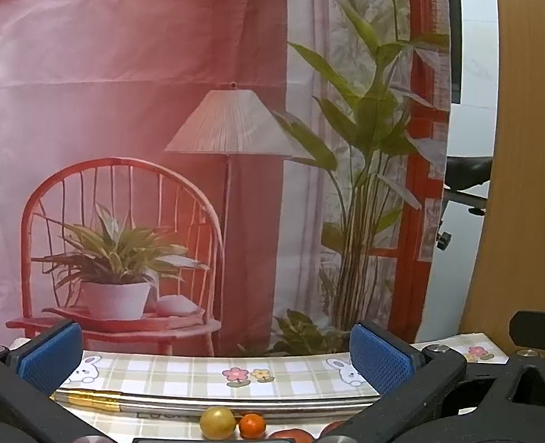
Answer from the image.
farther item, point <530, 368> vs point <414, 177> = point <414, 177>
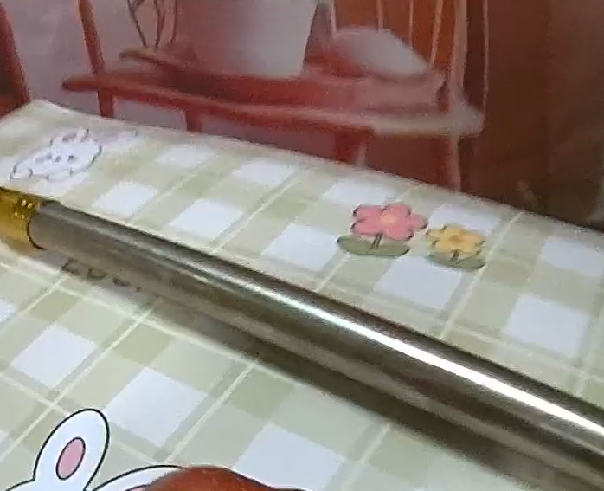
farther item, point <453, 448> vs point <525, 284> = point <525, 284>
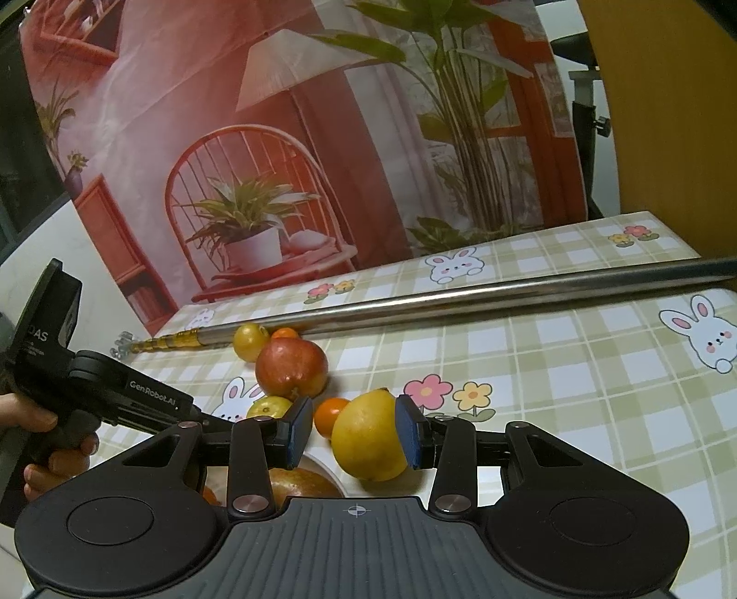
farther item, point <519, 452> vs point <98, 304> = point <98, 304>
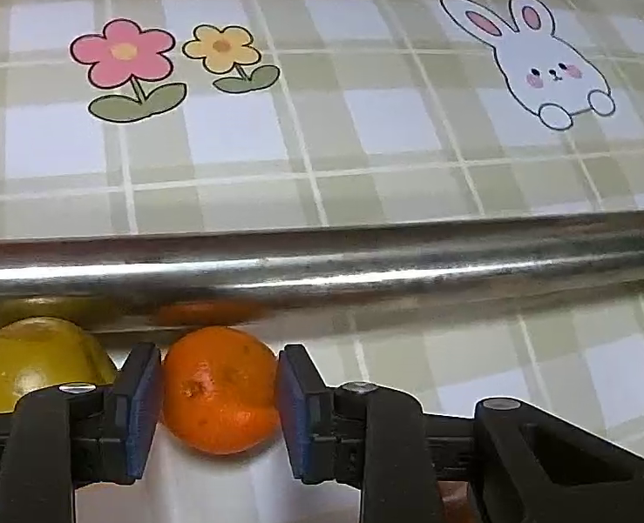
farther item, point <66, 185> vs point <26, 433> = point <66, 185>
